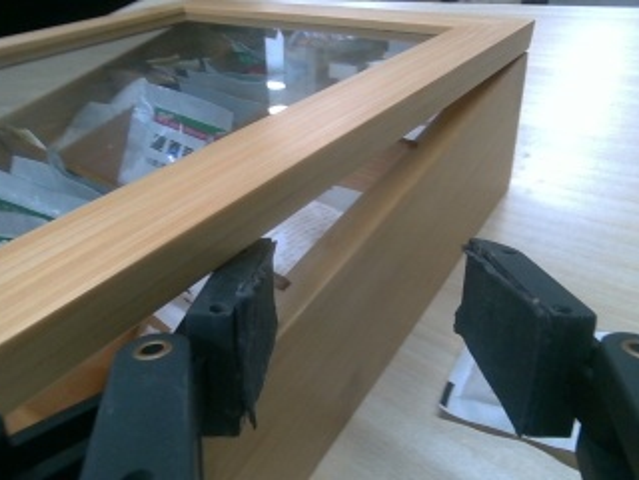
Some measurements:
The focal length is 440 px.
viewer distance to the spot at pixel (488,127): 17.9 cm.
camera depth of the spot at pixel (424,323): 18.5 cm.
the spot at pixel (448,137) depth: 15.2 cm.
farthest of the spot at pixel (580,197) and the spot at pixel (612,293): The spot at pixel (580,197).
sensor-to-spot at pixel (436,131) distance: 15.8 cm.
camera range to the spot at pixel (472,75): 15.7 cm.
